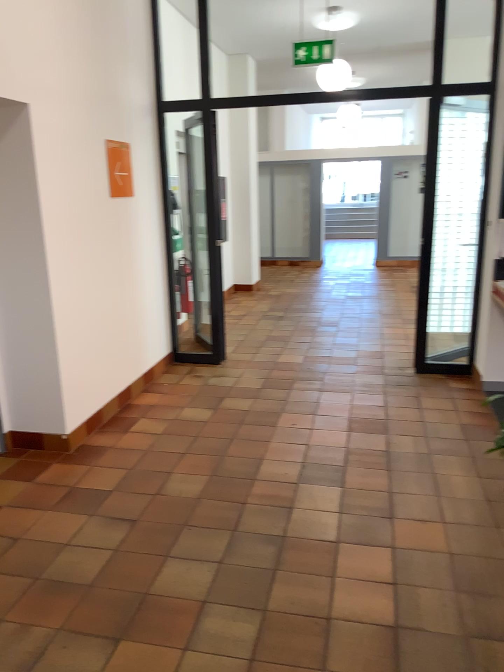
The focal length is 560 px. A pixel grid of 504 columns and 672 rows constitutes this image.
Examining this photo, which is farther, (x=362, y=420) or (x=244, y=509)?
(x=362, y=420)

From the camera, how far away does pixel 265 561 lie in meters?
2.49

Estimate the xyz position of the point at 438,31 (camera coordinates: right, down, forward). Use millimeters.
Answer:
(1436, -2275, 4266)

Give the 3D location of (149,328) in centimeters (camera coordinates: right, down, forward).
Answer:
(-89, 0, 488)

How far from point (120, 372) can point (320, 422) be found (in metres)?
1.60

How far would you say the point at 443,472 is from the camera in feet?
10.5

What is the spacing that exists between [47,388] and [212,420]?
1.16 m

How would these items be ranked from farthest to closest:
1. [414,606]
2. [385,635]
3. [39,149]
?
[39,149] → [414,606] → [385,635]

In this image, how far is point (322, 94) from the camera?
4668mm

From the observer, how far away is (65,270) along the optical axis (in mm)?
3490

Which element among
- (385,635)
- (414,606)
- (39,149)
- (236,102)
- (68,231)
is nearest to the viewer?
(385,635)

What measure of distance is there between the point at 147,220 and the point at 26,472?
7.70 feet

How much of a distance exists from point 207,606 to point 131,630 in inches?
12.0

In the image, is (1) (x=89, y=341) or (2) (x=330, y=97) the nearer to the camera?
(1) (x=89, y=341)

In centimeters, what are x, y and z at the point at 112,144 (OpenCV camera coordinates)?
(-101, -135, 409)

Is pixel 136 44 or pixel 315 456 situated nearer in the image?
pixel 315 456

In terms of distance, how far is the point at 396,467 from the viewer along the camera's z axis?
10.7 ft

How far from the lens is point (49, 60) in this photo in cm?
325

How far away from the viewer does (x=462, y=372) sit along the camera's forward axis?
4.84m

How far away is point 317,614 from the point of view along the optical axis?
2.17 m

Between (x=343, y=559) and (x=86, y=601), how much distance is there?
1.11 meters

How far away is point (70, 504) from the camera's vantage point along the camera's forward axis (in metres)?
2.97

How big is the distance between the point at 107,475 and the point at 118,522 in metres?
0.51
